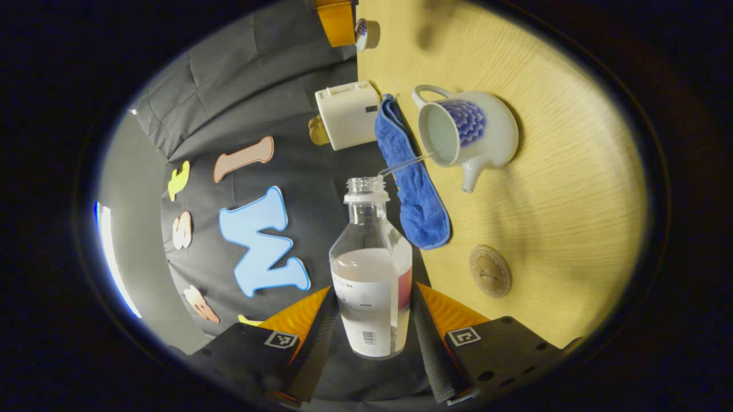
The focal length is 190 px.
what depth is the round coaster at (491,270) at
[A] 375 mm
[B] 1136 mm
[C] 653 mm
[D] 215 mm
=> D
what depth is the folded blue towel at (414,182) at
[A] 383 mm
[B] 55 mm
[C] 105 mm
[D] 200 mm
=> A
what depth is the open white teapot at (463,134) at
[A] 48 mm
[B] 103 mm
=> B
